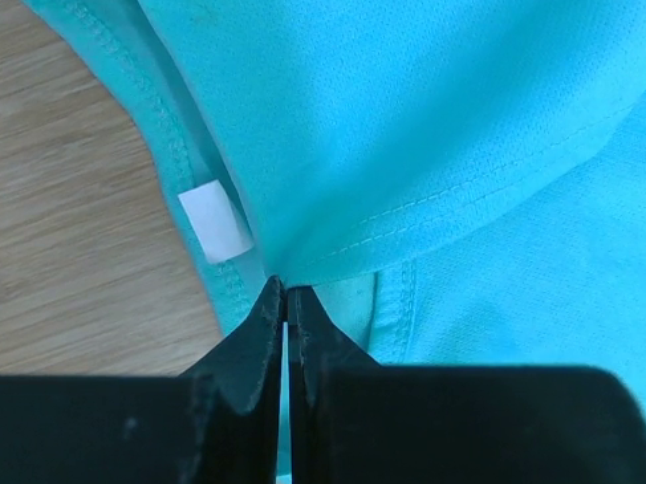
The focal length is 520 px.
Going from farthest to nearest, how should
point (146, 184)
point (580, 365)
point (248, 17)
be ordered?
point (580, 365), point (146, 184), point (248, 17)

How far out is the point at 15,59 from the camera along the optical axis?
0.162m

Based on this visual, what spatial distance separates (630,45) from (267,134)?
0.111 meters

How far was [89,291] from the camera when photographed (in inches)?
7.11

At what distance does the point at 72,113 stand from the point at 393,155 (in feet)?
0.348

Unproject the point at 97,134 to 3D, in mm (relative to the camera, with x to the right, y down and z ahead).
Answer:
(-75, -36, 169)

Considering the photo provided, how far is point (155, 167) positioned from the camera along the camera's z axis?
0.557ft

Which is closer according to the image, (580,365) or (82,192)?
(82,192)

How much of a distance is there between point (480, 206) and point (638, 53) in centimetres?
6.5

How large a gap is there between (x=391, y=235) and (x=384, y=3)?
0.233 feet

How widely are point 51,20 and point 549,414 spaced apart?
174 mm

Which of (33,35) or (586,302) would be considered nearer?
(33,35)

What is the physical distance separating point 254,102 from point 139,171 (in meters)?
0.048

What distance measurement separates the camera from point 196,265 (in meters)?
0.178

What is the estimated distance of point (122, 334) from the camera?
7.29 inches

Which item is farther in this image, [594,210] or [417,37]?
[594,210]

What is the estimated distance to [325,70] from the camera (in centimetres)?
15.9

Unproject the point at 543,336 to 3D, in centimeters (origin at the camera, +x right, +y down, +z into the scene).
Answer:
(8.1, 3.5, 19.5)

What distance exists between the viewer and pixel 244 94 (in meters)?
0.157

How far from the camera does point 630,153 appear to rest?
18.2 centimetres

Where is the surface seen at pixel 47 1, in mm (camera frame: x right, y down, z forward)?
(-84, -73, 152)

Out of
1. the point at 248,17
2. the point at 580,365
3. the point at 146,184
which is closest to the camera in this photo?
the point at 248,17

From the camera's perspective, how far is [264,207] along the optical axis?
0.161m
